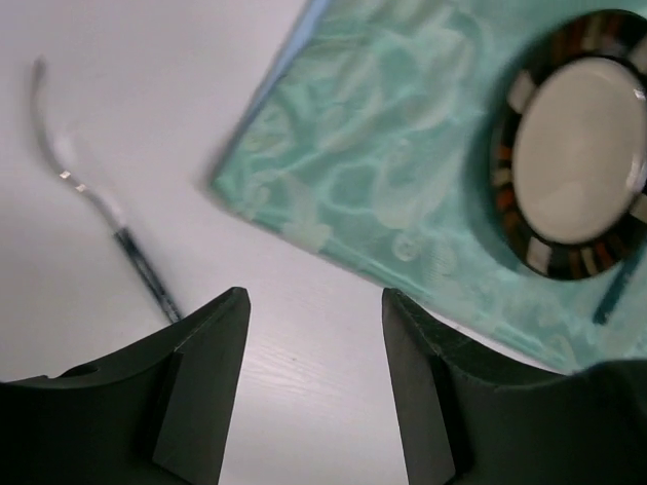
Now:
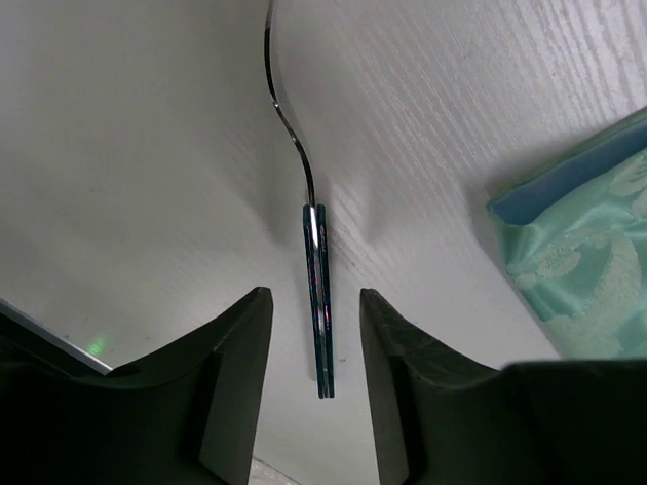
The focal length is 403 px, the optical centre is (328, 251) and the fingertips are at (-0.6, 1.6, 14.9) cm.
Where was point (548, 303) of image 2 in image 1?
[273, 220]
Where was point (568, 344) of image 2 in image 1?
[303, 239]
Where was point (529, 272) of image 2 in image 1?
[247, 207]
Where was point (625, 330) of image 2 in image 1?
[320, 214]
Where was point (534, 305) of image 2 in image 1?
[265, 224]
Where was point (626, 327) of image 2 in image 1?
[319, 212]
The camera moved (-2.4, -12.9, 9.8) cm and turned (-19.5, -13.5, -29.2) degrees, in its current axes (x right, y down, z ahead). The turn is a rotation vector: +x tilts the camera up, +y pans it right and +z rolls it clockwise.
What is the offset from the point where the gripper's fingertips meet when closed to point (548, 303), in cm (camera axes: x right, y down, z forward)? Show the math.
Same point in image 1: (273, 220)
Lens distortion: small
Corrected for the turn = (273, 220) rotated by (19.5, 13.5, 29.2) degrees = (426, 77)
Disparity in y = 77 - 303 = -226 px
Pixels from centre = 77 - 251 = -174 px
Depth = (focal length * move down - pixels from centre * move ahead) / disparity = (403 * (-12.9) - (-174) * 9.8) / (-226) = (-5198.7 - (-1705.2)) / (-226) = -3493.5 / (-226) = 15.5 cm
Right of the camera = (x - centre x) * depth / focal length = (548 - 328) * 15.5 / 403 = 8.5 cm
Down from the camera = (y - centre y) * depth / focal length = (303 - 251) * 15.5 / 403 = 2.0 cm
From the fingertips = (right, down, depth) - fingertips = (8.5, 2.0, 15.5) - (-0.6, 1.6, 14.9) = (9.1, 0.4, 0.6) cm
Between the fingers? no
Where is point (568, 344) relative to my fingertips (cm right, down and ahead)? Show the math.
Same point in image 1: (303, 239)
Lens distortion: small
Corrected for the turn = (303, 239) rotated by (19.5, 13.5, 29.2) degrees = (444, 112)
Disparity in y = 112 - 344 = -232 px
Pixels from centre = 112 - 251 = -139 px
Depth = (focal length * move down - pixels from centre * move ahead) / disparity = (403 * (-12.9) - (-139) * 9.8) / (-232) = (-5198.7 - (-1362.2)) / (-232) = -3836.5 / (-232) = 16.5 cm
Right of the camera = (x - centre x) * depth / focal length = (568 - 328) * 16.5 / 403 = 9.8 cm
Down from the camera = (y - centre y) * depth / focal length = (344 - 251) * 16.5 / 403 = 3.8 cm
From the fingertips = (right, down, depth) - fingertips = (9.8, 3.8, 16.5) - (-0.6, 1.6, 14.9) = (10.4, 2.2, 1.6) cm
Between the fingers? no
